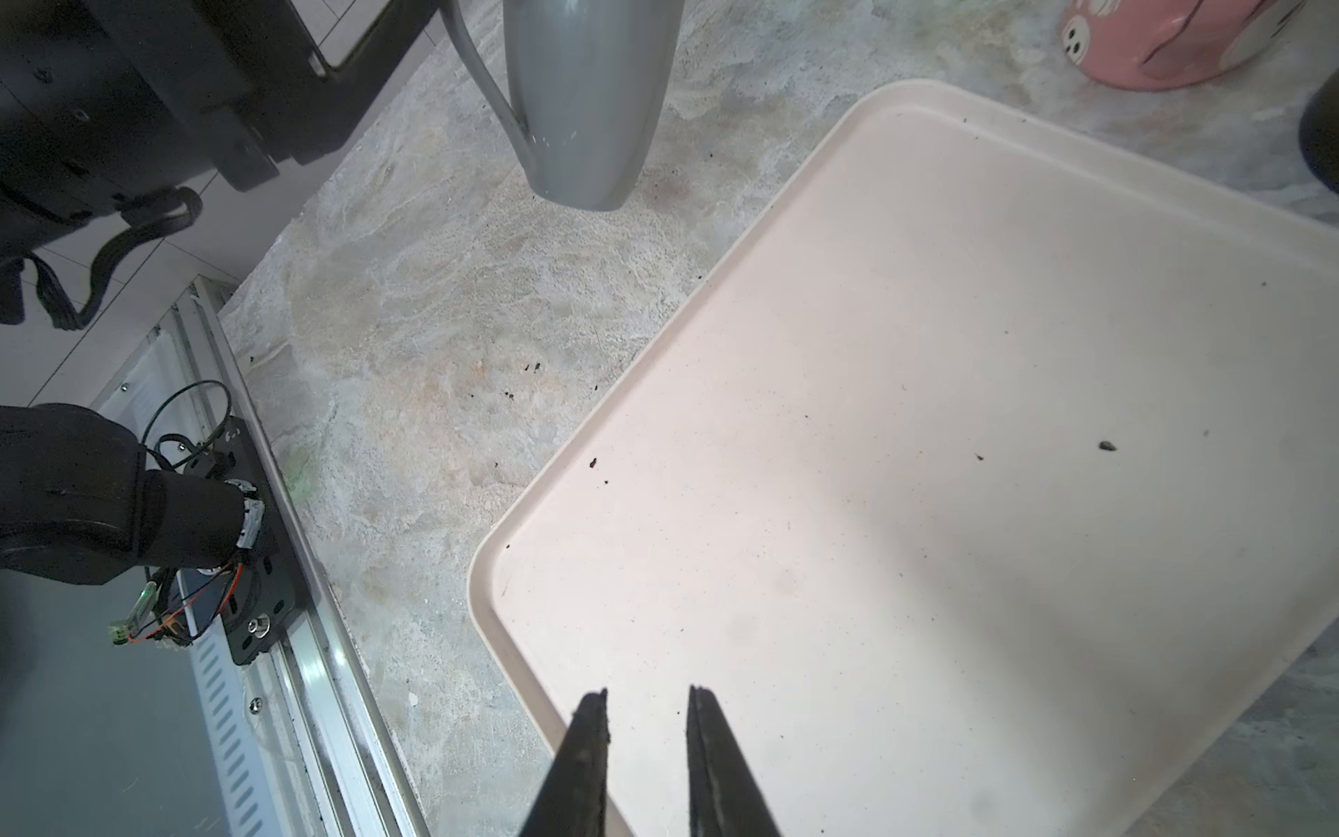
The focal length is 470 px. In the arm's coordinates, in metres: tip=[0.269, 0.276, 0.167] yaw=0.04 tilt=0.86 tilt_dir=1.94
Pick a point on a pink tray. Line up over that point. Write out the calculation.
Pink tray: pixel (941, 434)
Spot straight below the gripper: (747, 663)
Error right in the picture ≈ 0.099 m
Error up in the picture ≈ 0.095 m
Picture right, in the arm's axes = (cos(yaw), sin(yaw)) = (cos(0.04), sin(0.04)) = (0.999, 0.040)
Picture up, in the arm's axes = (-sin(yaw), cos(yaw)) = (-0.040, 0.999)
Move = error right * picture right + error up * picture up = 0.099 * (0.999, 0.040) + 0.095 * (-0.040, 0.999) = (0.095, 0.099) m
Target = tip + move = (0.269, 0.276) + (0.095, 0.099) = (0.364, 0.375) m
Length of the move = sqrt(0.095^2 + 0.099^2) = 0.137 m
Lined up already (within 0.02 m)? 0.137 >= 0.02, so no
